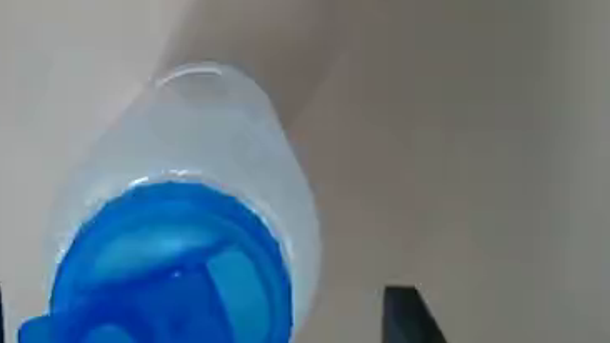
blue cap pixel = column 165, row 307
